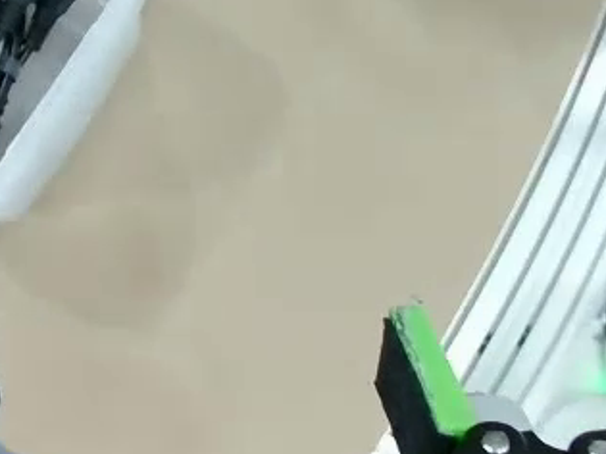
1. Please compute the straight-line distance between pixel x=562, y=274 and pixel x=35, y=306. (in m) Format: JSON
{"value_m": 0.452}
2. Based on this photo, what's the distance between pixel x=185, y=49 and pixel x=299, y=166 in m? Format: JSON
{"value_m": 0.114}
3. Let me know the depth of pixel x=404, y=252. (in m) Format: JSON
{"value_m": 0.462}
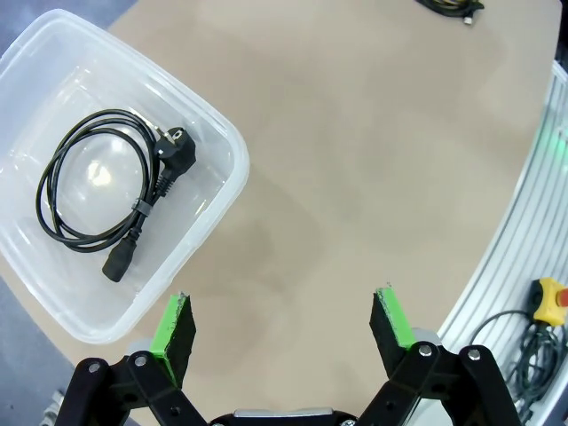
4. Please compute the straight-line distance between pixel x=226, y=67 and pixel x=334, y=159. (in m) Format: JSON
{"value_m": 0.173}
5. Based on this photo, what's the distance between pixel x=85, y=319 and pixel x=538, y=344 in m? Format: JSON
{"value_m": 0.751}
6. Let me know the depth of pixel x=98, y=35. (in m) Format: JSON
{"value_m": 0.242}
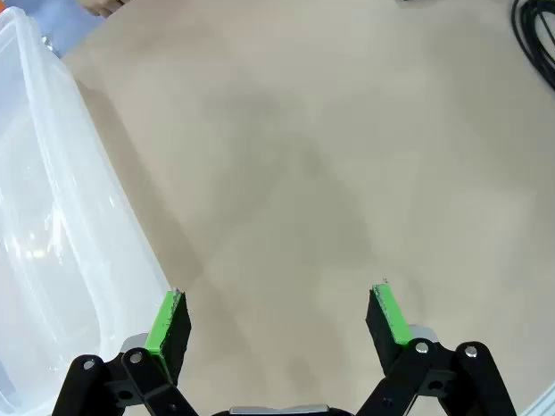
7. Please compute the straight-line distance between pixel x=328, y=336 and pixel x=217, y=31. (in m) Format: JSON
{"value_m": 0.287}
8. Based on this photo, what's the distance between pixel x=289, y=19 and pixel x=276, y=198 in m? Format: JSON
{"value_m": 0.170}
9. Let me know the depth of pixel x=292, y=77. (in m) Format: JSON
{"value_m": 0.259}
